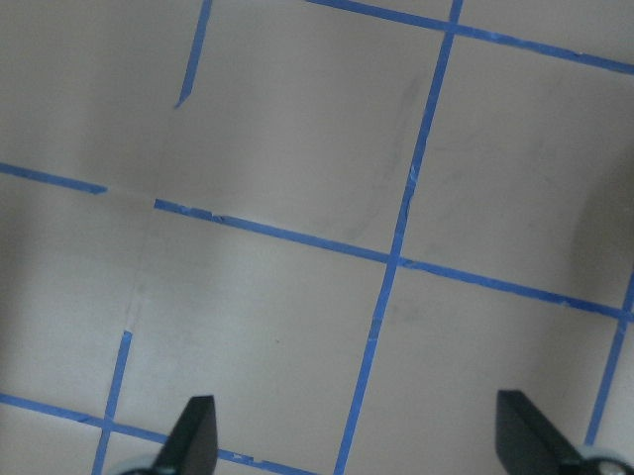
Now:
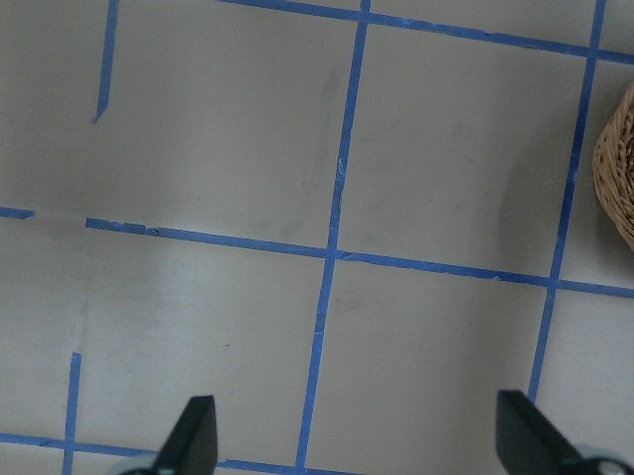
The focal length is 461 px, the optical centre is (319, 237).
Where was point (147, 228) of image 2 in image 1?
[213, 215]
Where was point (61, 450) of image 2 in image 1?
[99, 429]
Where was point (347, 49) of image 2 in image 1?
[431, 57]
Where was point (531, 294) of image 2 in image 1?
[600, 324]
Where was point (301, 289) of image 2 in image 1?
[359, 293]
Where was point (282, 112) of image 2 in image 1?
[360, 113]
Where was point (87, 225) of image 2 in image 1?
[156, 206]
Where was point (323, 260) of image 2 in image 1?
[385, 265]
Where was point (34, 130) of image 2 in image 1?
[117, 108]
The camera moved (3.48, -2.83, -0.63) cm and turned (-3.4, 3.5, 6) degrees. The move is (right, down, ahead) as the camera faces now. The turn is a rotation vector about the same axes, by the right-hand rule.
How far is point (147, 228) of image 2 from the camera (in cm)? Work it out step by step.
Same point in image 1: (213, 215)
Lens distortion: small
With the camera's turn undone = (213, 215) rotated by (3.4, -3.5, -6) degrees = (179, 200)
Disparity in x = 179 − 147 = 32 px
Pixels from centre = 179 − 319 = -140 px
Depth = (focal length × move right − pixels from centre × move ahead) ÷ disparity = (461 × 3.48 − (-140) × (-0.63)) ÷ 32 = (1604.28 − 88.2) ÷ 32 = 1516.08 ÷ 32 = 47.4 cm
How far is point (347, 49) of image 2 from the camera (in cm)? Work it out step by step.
Same point in image 1: (431, 57)
Lens distortion: small
With the camera's turn undone = (431, 57) rotated by (3.4, -3.5, -6) degrees = (383, 18)
Disparity in x = 383 − 347 = 36 px
Pixels from centre = 383 − 319 = 64 px
Depth = (focal length × move right − pixels from centre × move ahead) ÷ disparity = (461 × 3.48 − 64 × (-0.63)) ÷ 36 = (1604.28 − (-40.32)) ÷ 36 = 1644.6 ÷ 36 = 45.7 cm
